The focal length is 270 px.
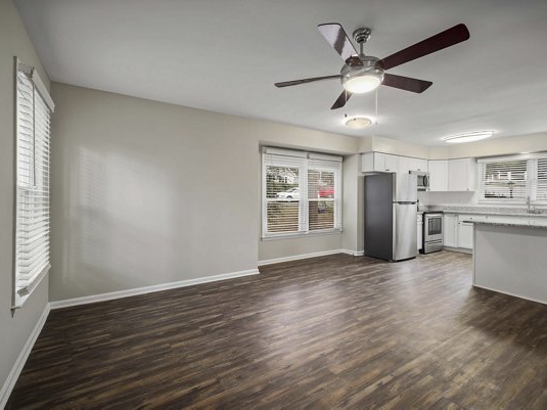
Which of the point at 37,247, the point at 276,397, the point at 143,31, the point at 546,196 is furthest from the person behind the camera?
the point at 546,196

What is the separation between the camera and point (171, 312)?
10.3ft

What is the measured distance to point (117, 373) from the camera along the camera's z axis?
207 centimetres

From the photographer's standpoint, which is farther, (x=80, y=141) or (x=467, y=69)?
(x=80, y=141)

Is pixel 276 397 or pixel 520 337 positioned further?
pixel 520 337

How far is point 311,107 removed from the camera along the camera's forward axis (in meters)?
3.97

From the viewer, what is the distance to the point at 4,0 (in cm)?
182

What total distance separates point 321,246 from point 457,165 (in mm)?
3944

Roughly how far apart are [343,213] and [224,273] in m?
3.19

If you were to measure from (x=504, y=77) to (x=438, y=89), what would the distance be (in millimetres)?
617

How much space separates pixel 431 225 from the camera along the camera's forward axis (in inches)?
248

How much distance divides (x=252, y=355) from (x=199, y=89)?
2.97 m

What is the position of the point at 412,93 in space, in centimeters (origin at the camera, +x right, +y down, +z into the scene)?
(172, -138, 328)

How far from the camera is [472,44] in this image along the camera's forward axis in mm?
2200

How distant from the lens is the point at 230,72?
288cm

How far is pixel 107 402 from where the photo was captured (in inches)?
69.9

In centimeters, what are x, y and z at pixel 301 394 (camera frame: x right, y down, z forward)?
(19, 126, 180)

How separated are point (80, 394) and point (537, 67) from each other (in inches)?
186

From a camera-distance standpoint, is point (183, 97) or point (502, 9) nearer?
point (502, 9)

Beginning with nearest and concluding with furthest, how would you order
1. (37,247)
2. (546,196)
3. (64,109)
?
(37,247), (64,109), (546,196)

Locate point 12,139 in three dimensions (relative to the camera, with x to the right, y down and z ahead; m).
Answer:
(-1.86, -0.47, 2.04)

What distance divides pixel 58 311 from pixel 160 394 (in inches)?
84.4

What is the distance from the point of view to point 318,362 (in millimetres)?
2137
